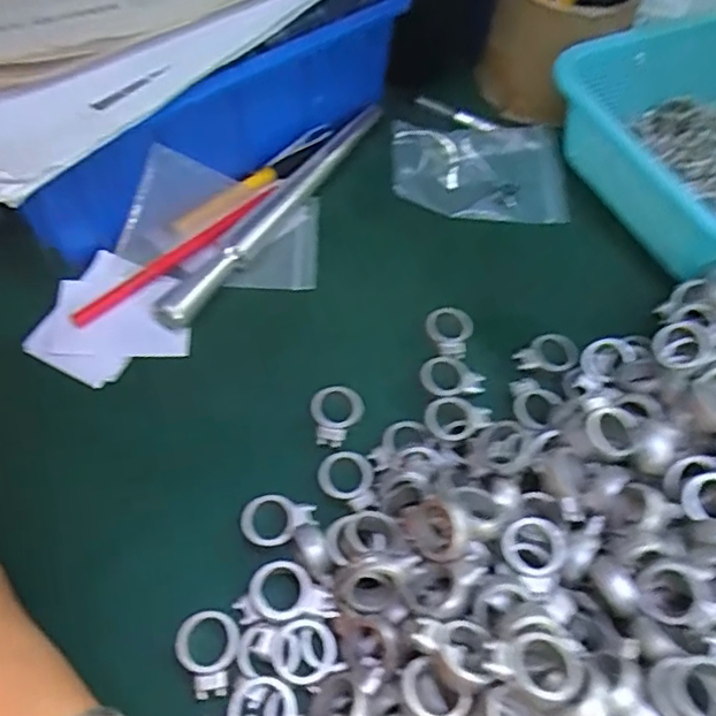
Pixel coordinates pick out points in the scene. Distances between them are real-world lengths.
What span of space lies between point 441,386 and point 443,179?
0.166 meters

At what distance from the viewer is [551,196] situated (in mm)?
446

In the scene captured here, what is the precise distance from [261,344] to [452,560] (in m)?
0.177

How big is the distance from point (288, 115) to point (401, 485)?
28.5 centimetres

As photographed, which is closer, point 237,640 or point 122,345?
point 237,640

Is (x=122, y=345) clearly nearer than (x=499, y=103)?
Yes

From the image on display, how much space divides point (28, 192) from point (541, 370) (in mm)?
296

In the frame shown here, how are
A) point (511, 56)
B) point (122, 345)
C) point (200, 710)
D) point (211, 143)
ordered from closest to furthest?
point (200, 710) < point (122, 345) < point (211, 143) < point (511, 56)

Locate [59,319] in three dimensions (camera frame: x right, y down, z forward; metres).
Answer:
(-0.175, -0.023, 0.375)

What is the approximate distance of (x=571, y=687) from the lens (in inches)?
9.23

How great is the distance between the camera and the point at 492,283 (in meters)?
0.417

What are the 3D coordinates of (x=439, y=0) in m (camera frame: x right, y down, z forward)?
(0.056, -0.248, 0.445)

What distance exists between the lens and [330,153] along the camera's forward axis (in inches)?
17.89

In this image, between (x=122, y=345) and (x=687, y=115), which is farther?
(x=687, y=115)

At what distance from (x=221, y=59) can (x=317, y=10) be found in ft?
0.264

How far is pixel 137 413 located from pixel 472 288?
21.7cm

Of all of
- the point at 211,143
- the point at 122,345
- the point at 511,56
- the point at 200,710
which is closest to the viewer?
the point at 200,710

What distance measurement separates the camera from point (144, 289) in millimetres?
393

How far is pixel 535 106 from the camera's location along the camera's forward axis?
48.7cm

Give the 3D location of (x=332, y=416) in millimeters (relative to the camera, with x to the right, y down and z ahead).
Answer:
(-14, 31, 346)

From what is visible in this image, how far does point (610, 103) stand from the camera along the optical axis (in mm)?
448

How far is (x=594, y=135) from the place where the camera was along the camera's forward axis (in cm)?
42.9

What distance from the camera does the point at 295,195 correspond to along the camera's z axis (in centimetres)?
43.1
